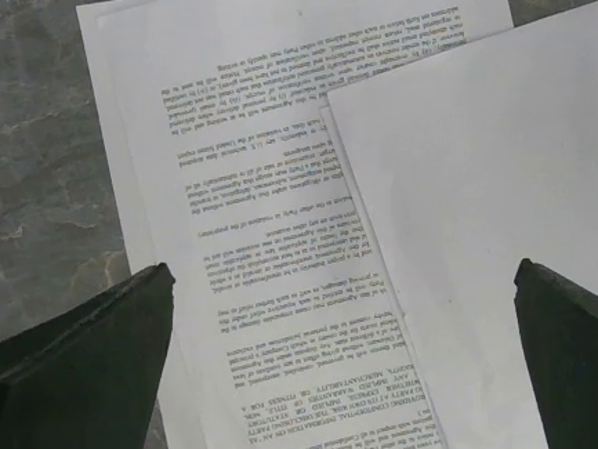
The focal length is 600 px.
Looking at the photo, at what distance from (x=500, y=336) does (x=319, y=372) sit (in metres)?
0.098

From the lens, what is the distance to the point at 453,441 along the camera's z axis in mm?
316

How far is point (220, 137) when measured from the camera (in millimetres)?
318

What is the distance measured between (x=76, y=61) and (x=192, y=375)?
0.177 m

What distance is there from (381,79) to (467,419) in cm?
18.5

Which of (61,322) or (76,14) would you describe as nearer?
(61,322)

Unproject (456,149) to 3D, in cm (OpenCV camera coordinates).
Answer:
(8.2, -3.9, 30.4)

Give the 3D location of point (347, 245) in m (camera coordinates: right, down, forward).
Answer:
(0.026, 0.011, 0.316)

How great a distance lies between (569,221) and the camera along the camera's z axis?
0.301m

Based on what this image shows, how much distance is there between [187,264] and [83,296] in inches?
2.33

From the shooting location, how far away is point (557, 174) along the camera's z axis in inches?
11.82

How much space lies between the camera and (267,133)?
31.6 centimetres

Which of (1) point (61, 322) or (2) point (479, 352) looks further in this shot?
(2) point (479, 352)

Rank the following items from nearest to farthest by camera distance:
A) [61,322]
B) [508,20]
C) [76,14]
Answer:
[61,322] → [508,20] → [76,14]

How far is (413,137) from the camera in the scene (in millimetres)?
306

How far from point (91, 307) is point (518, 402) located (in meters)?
0.260

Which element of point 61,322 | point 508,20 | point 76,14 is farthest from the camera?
point 76,14

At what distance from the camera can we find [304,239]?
1.043 feet

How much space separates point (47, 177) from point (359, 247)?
170mm

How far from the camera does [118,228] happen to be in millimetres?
328

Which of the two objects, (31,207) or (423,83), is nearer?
(423,83)

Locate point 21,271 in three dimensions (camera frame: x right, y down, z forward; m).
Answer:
(-0.148, 0.025, 0.336)

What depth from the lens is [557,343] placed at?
118mm
